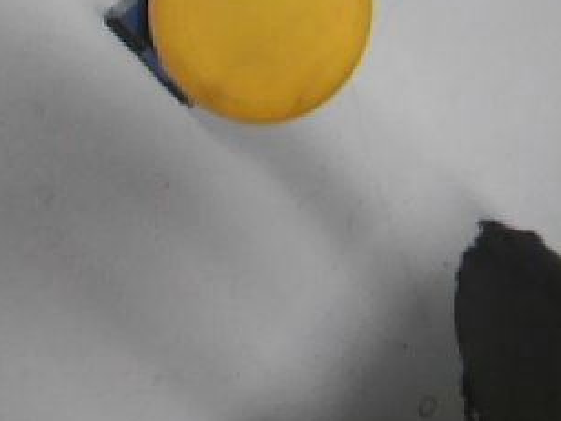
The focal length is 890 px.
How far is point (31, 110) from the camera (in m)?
0.215
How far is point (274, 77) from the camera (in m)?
0.149
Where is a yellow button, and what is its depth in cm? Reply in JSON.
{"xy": [261, 0], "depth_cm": 14.8}
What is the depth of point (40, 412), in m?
0.221
